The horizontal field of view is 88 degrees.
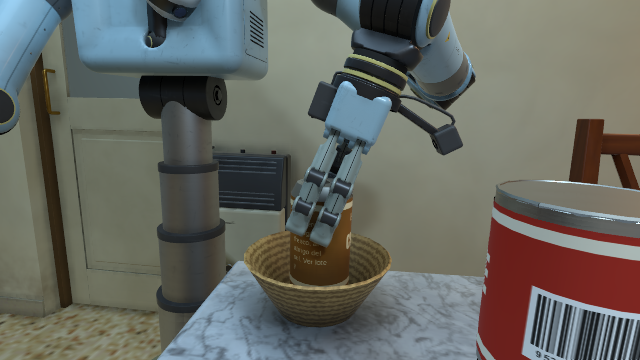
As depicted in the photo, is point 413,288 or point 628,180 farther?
point 628,180

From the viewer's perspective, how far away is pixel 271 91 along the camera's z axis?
123.2cm

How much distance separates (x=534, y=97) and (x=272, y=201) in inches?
37.93

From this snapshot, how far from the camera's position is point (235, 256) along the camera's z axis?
3.963 feet

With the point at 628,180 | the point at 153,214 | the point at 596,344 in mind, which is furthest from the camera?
the point at 153,214

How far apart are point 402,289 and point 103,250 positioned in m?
1.659

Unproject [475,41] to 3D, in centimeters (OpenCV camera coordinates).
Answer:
(52.4, -46.7, 111.1)

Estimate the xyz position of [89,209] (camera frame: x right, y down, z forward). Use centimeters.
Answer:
(-109.0, 14.0, 156.0)

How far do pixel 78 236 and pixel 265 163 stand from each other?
3.638ft

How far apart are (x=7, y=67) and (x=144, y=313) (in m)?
1.408

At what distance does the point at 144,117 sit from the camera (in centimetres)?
143.7

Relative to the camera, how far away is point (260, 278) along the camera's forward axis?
1.003 feet

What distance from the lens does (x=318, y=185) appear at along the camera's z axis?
0.994 feet

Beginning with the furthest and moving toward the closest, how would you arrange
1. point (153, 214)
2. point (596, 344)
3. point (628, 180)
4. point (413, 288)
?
point (153, 214) → point (628, 180) → point (413, 288) → point (596, 344)

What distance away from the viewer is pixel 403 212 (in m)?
1.248

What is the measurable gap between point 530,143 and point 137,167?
1593mm

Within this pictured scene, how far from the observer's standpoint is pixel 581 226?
0.116m

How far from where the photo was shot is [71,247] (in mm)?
1608

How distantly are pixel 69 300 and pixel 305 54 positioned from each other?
1668 mm

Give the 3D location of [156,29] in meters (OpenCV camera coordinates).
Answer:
(-0.282, -0.260, 0.570)

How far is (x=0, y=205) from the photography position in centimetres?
148.5

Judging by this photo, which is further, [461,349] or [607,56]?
[607,56]

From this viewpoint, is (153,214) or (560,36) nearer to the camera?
(560,36)
